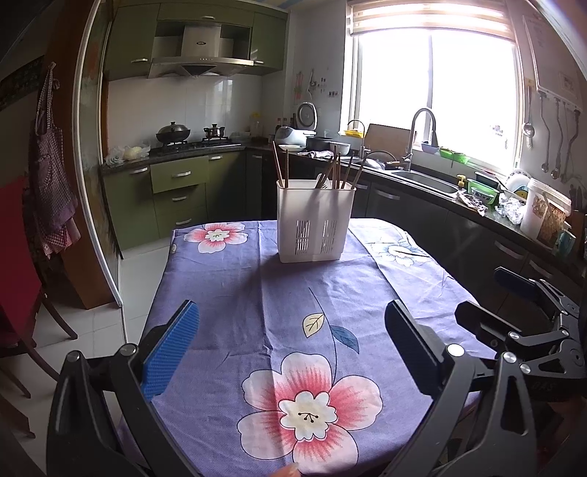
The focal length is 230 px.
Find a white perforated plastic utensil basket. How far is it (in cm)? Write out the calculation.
Position in the image: (312, 217)
Edge pixels: (277, 221), (348, 220)
Span in pixels = sqrt((348 - 277)**2 + (221 - 220)**2) = 71 px
Real span ~ 13.9 cm
Depth = focal length * real span / span in pixels = 230 * 13.9 / 71 = 45.0 cm
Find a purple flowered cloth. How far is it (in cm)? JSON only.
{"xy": [292, 368], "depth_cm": 25.2}
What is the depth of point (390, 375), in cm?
23.8
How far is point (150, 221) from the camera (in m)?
1.611
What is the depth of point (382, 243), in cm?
55.2
